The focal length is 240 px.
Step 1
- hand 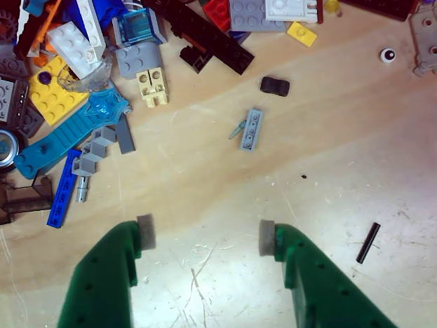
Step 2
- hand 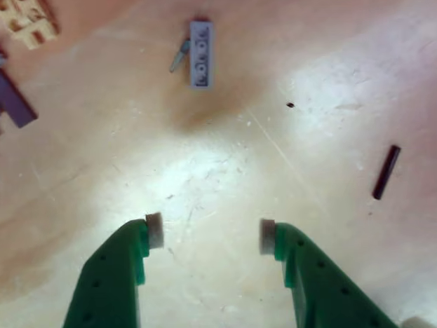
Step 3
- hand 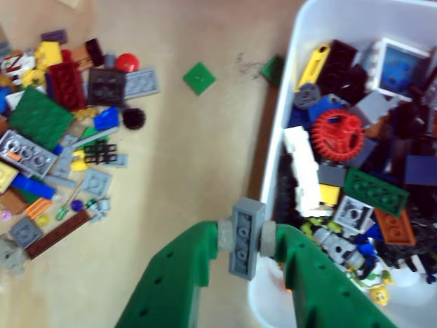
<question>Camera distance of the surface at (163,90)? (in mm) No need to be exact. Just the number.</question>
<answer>240</answer>
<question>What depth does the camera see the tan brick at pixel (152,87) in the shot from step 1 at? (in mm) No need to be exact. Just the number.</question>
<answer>183</answer>
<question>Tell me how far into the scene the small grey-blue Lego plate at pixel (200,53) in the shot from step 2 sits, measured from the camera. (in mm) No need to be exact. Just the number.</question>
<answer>122</answer>
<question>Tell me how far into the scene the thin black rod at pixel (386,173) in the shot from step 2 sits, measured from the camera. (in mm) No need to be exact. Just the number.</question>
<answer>141</answer>
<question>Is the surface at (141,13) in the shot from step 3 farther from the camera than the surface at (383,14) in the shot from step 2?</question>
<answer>Yes.</answer>
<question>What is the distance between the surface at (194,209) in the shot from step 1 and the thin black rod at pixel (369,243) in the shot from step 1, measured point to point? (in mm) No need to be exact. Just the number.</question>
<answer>131</answer>
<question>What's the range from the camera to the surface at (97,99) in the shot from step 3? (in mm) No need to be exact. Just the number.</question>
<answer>235</answer>
